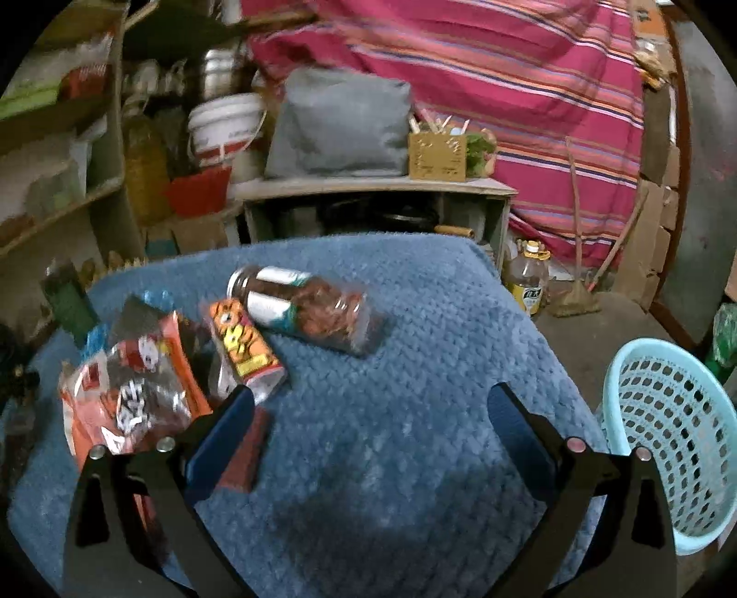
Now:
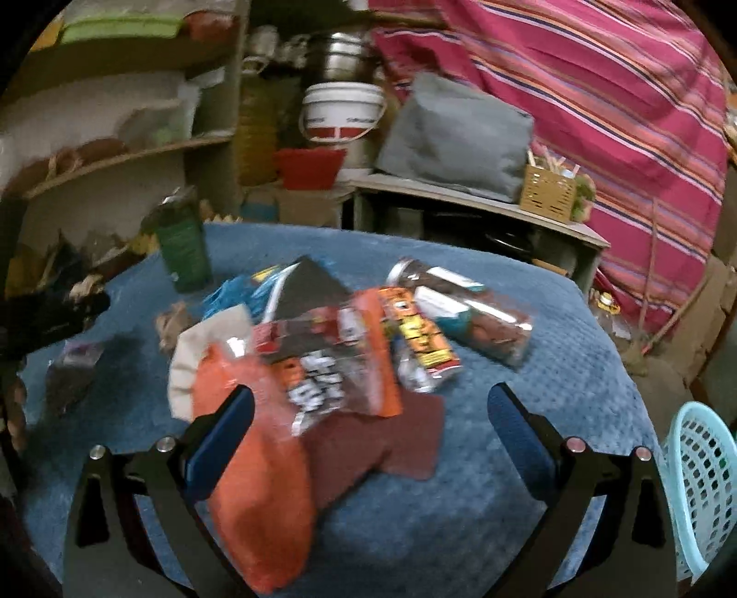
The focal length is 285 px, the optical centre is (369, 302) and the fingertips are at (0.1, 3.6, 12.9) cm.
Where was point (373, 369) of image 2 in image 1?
[177, 388]
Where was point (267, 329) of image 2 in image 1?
[88, 370]
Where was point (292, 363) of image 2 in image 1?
[116, 394]
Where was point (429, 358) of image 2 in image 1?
[245, 367]
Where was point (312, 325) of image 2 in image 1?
[120, 360]
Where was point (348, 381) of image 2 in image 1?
[152, 403]
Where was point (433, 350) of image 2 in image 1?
[249, 358]
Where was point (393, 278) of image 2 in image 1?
[230, 289]
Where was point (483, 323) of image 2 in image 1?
[312, 316]
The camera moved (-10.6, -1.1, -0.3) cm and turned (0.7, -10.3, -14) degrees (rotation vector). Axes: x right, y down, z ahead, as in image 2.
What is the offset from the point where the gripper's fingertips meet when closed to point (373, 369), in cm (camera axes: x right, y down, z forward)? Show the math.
In image 1: (177, 388)
Lens distortion: too large to triangulate
Estimated depth ≈ 16.6 cm
Right of the camera = (x - centre x) × depth / focal length = (373 - 369) × 16.6 / 285 = 0.2 cm
Down from the camera = (y - centre y) × depth / focal length = (369 - 302) × 16.6 / 285 = 3.9 cm
From the fingertips = (right, down, depth) - fingertips = (0.2, 3.9, 16.6) - (0.1, 3.6, 12.9) = (0.1, 0.3, 3.7) cm
Between the fingers? no
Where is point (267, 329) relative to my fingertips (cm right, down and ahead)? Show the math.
In image 1: (88, 370)
Lens distortion: too large to triangulate
Estimated depth ≈ 14.1 cm
Right of the camera ≈ -5.3 cm
Down from the camera ≈ 1.4 cm
From the fingertips = (right, down, depth) - fingertips = (-5.3, 1.4, 14.1) - (0.1, 3.6, 12.9) = (-5.4, -2.2, 1.2) cm
Between the fingers? no
